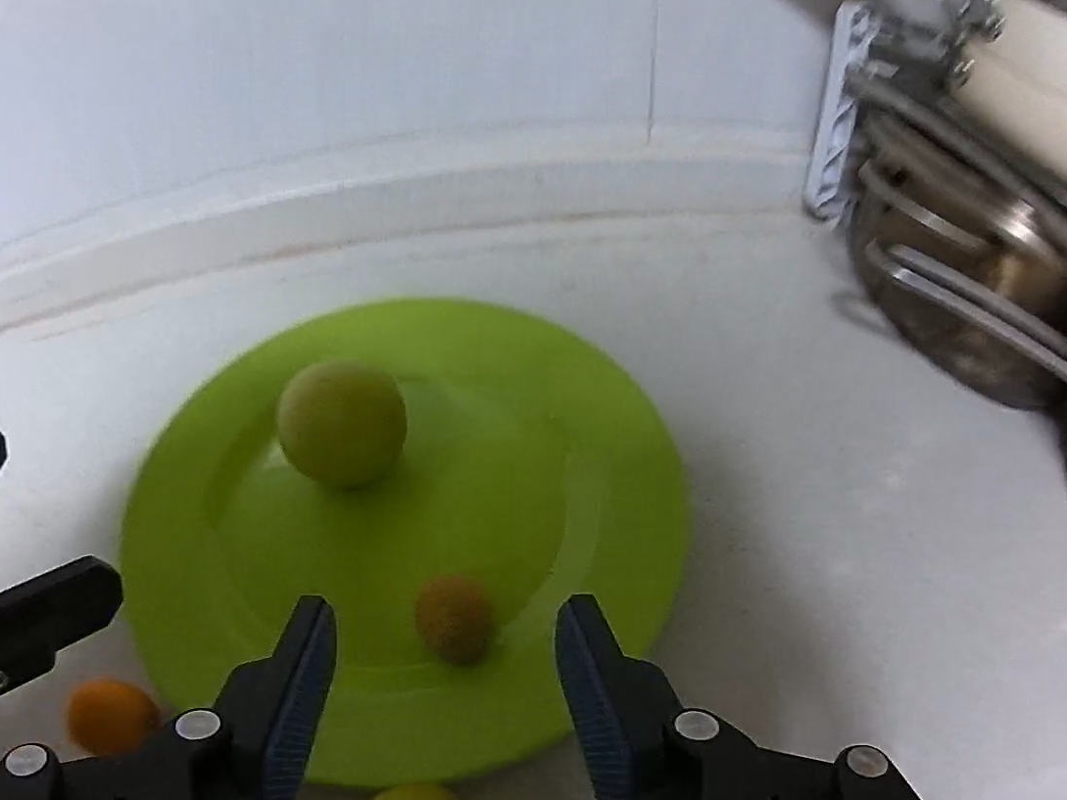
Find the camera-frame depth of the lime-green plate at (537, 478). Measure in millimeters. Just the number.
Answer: 234
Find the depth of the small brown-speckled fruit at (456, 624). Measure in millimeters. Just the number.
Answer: 179
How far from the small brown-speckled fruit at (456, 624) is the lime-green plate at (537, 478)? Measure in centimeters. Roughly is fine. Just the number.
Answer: 8
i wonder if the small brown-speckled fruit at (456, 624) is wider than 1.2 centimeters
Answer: yes
